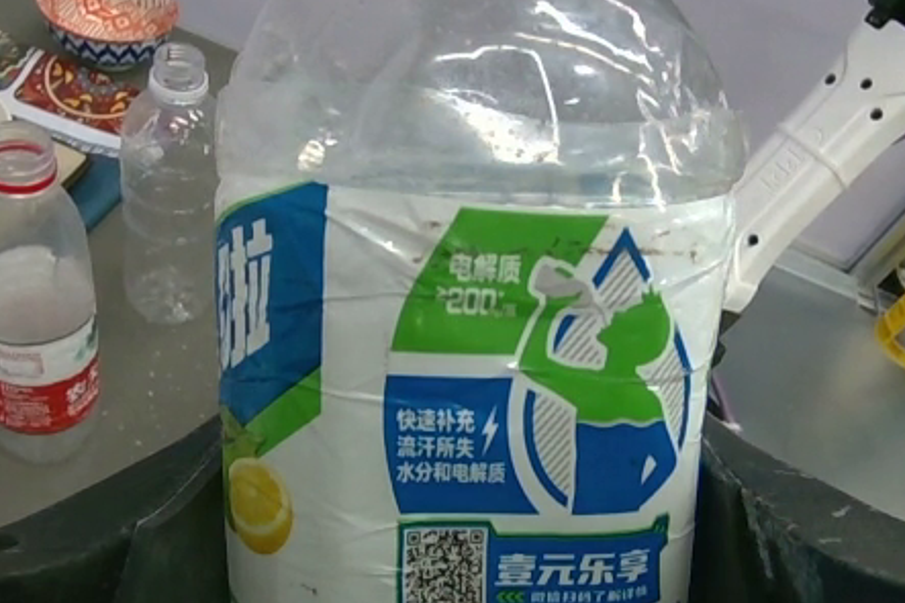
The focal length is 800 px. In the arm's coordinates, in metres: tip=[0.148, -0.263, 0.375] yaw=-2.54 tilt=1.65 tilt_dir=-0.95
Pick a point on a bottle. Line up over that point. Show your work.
Bottle: at (25, 287)
Going straight down, the gripper lands at: (465, 396)
Gap right in the image ≈ -0.163 m
Gap up in the image ≈ 0.170 m
Image right, in the arm's axes = (cos(yaw), sin(yaw)) = (cos(-2.54), sin(-2.54)) = (-0.824, -0.566)
Image up, in the arm's axes = (-sin(yaw), cos(yaw)) = (0.566, -0.824)
Move = gap right × image right + gap up × image up = -0.163 × (-0.824, -0.566) + 0.170 × (0.566, -0.824) = (0.231, -0.048) m
New position = tip + move = (0.148, -0.263) + (0.231, -0.048) = (0.379, -0.311) m
Length of the move = √(0.231² + (-0.048)²) = 0.236 m
Already lined up (within 0.02 m)? 0.236 ≥ 0.02, so no
